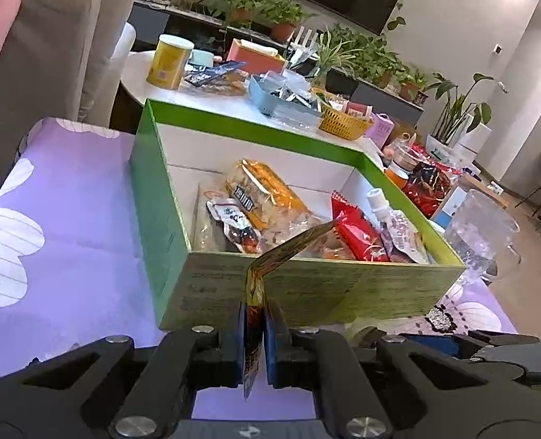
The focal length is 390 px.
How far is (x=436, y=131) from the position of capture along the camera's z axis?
10.104 ft

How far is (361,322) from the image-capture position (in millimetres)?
318

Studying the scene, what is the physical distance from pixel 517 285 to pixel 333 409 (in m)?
2.785

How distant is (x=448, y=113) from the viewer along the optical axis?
2.960 m

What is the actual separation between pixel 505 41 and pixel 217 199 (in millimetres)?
3652

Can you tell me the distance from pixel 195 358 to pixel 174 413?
0.089ft

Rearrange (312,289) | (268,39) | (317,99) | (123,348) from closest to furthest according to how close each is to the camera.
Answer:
(123,348)
(312,289)
(317,99)
(268,39)

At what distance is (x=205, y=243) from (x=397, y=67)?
2.710 metres

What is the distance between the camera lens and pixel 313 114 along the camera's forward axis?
0.957 metres

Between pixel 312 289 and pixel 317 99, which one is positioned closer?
pixel 312 289

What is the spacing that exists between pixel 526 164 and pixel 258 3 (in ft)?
11.621

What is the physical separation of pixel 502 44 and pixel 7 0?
3728mm

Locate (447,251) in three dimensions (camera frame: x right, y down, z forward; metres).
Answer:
(0.175, 0.031, 0.361)

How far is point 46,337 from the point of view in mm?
188

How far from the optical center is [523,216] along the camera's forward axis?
3.719 meters

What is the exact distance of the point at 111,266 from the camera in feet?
0.830

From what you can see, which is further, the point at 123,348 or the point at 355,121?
the point at 355,121

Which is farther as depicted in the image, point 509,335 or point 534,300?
point 534,300

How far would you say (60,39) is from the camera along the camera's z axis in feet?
1.149

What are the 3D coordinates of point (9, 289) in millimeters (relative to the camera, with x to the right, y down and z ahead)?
(-158, 43, 198)

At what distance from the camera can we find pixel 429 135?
304.1 centimetres

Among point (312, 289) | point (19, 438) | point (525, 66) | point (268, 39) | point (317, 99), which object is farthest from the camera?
point (525, 66)

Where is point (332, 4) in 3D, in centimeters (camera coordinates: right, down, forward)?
(42.8, -143.4, 233.8)
